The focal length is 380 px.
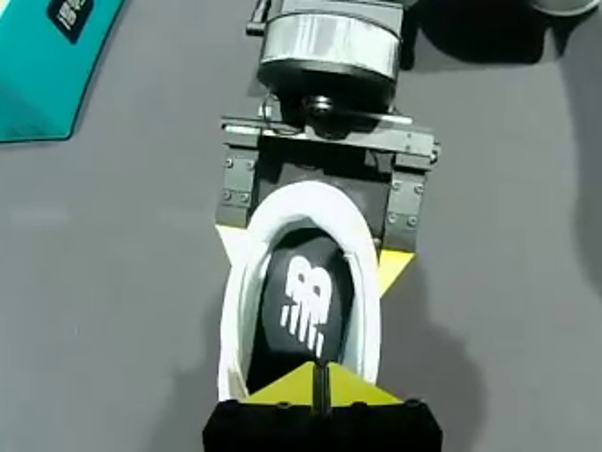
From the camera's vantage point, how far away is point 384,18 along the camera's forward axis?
0.188 m

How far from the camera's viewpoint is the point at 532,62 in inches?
11.82

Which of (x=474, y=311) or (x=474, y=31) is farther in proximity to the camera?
(x=474, y=31)

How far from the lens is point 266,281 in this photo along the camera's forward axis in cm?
24.0

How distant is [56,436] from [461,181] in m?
0.428

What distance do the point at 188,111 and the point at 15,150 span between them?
0.214 meters

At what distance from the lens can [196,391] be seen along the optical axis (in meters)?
0.267

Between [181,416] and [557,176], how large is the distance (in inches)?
14.63

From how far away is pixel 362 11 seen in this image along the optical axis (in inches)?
7.40

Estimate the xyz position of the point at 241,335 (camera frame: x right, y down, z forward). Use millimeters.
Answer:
(-33, 58, 198)

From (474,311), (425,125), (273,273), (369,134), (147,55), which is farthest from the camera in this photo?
(147,55)

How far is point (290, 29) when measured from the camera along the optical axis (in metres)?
0.151

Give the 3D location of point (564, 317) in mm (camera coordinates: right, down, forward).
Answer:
(215, 77, 255)

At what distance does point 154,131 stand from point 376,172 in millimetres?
193

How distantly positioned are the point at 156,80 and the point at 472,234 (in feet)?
1.007

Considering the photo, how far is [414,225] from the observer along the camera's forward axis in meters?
0.224

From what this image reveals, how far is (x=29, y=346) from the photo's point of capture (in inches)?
11.12

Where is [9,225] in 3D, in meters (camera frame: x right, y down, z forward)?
(-0.298, -0.001, 0.307)

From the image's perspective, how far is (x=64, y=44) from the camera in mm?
273

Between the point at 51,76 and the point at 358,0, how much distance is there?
0.881 feet

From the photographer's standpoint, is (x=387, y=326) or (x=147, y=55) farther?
(x=147, y=55)

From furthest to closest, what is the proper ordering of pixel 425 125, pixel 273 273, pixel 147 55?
pixel 147 55, pixel 425 125, pixel 273 273

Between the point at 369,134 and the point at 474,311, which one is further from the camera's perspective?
the point at 474,311
